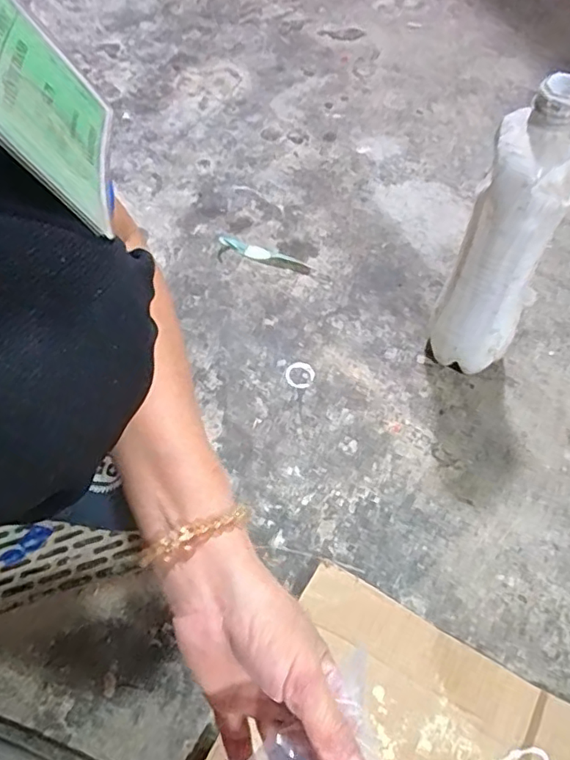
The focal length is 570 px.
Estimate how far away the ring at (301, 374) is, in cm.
59.1
